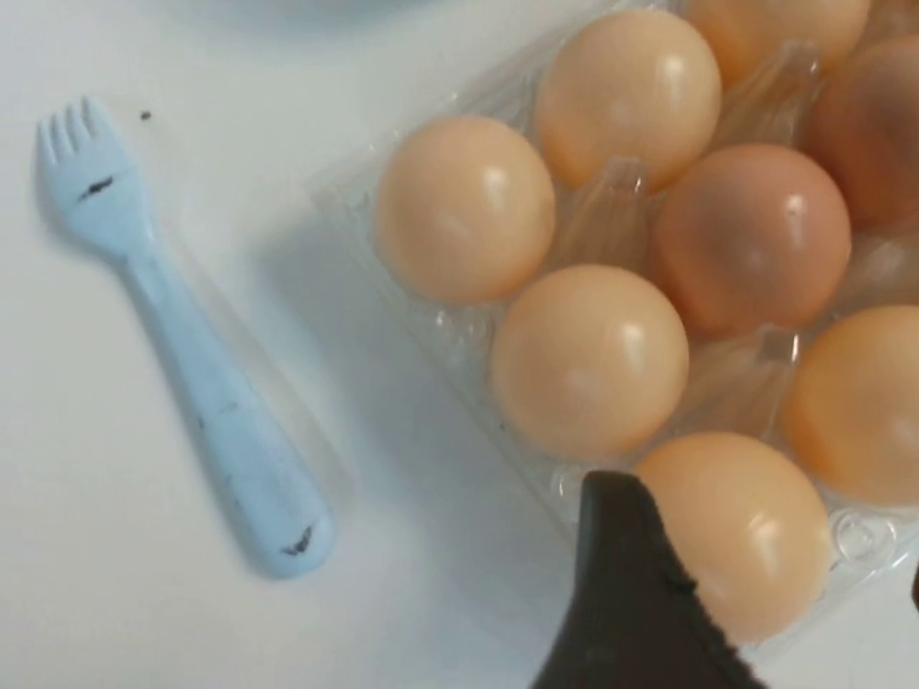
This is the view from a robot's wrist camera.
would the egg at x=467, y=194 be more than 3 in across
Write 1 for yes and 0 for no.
0
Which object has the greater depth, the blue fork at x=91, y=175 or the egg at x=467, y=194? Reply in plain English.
Between the blue fork at x=91, y=175 and the egg at x=467, y=194, the more distant from the lens is the blue fork.
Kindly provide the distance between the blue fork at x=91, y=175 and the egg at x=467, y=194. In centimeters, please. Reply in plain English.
The straight-line distance between the blue fork at x=91, y=175 and the egg at x=467, y=194 is 13.1 cm.
